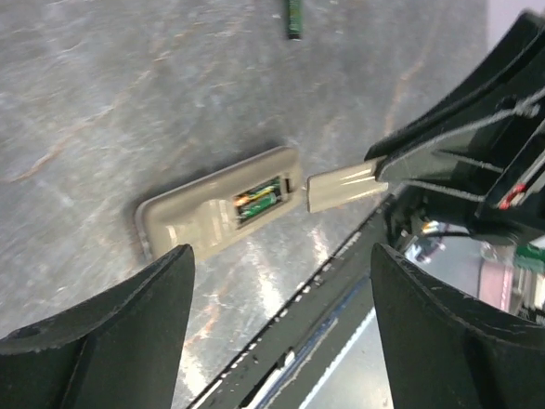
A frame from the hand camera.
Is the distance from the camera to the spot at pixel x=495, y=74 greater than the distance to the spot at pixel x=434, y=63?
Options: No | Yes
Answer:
No
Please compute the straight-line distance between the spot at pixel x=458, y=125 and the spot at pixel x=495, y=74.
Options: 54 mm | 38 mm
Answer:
38 mm
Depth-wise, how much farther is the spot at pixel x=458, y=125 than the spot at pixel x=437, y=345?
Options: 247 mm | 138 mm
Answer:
138 mm
